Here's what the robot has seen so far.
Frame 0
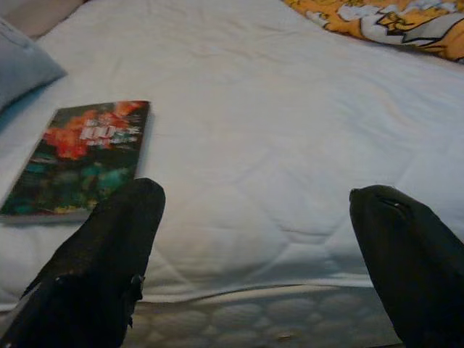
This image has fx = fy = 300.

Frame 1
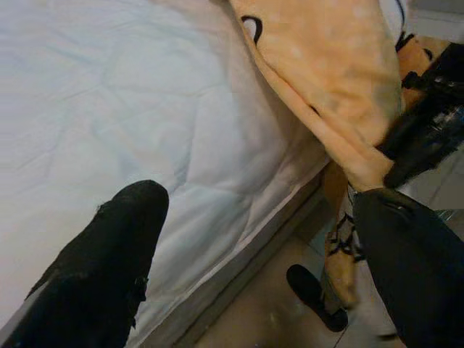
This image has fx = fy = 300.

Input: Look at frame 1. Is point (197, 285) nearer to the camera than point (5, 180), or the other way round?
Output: Point (5, 180)
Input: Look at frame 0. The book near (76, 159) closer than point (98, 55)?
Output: Yes
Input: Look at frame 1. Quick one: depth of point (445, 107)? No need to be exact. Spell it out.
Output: Two hundred millimetres
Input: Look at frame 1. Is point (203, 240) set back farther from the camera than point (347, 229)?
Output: No
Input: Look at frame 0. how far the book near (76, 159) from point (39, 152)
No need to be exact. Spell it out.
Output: Fifty-four millimetres
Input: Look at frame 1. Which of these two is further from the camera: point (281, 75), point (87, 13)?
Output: Point (87, 13)
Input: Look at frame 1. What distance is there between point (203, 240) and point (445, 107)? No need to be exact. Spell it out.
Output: Two hundred fourteen millimetres
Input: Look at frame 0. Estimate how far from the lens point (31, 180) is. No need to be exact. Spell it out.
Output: Three hundred forty-three millimetres
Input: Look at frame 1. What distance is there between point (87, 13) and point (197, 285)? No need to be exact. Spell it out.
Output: Three hundred nineteen millimetres
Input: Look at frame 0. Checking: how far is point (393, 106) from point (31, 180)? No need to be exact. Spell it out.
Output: Five hundred twenty-eight millimetres
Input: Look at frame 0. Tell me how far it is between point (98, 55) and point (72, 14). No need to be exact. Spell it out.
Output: Four hundred four millimetres
